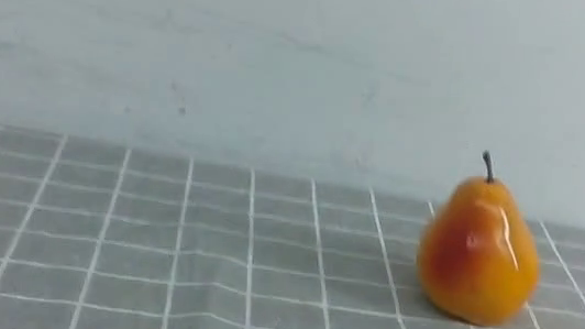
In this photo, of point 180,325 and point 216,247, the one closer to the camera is point 180,325.
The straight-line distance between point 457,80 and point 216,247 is 20.0 cm.
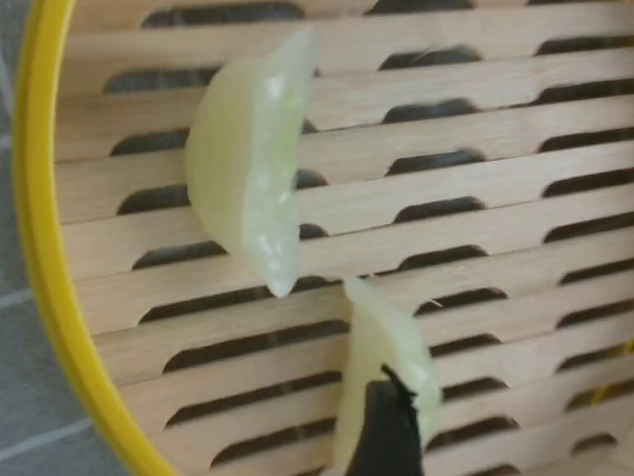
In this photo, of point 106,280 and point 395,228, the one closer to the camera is point 106,280.
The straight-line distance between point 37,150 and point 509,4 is 13.7 cm.
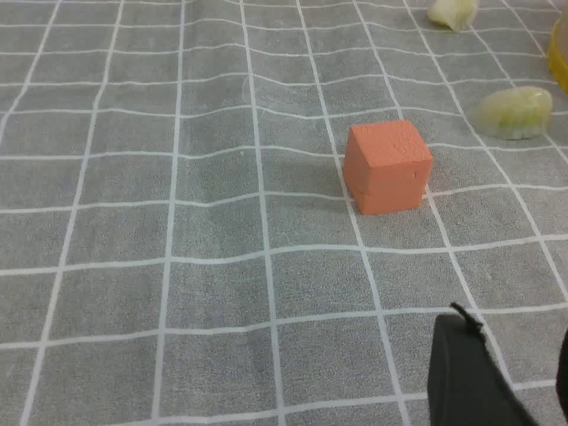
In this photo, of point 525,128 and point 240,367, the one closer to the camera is point 240,367.
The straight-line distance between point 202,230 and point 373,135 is 9.9 cm.
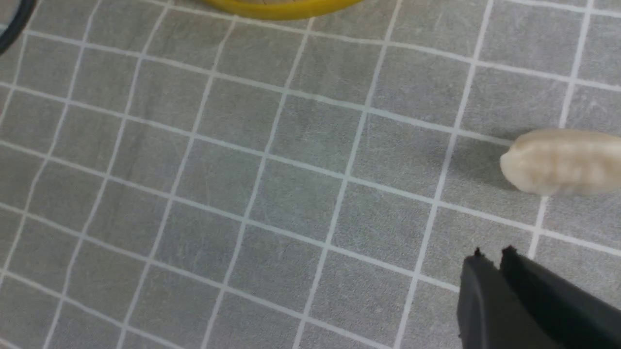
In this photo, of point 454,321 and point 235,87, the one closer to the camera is point 454,321.
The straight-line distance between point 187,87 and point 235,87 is 3.1 cm.
